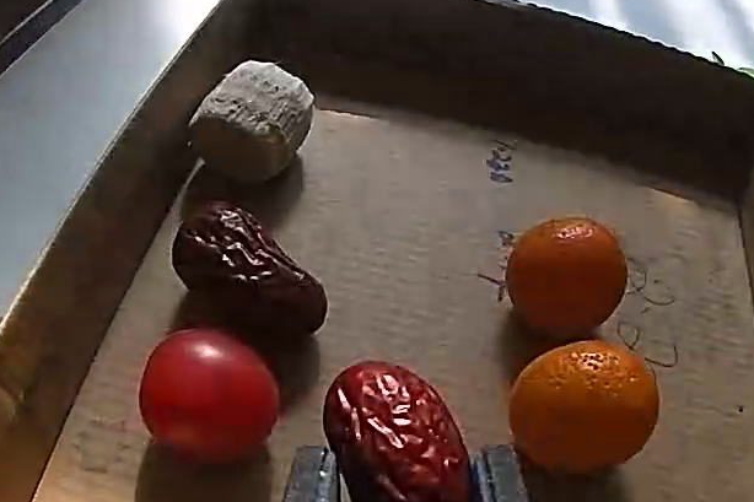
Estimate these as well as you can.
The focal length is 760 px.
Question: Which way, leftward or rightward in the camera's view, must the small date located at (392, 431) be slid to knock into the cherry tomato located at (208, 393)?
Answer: Leftward

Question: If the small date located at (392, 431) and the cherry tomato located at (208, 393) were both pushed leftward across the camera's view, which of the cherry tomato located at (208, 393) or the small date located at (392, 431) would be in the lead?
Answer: The cherry tomato

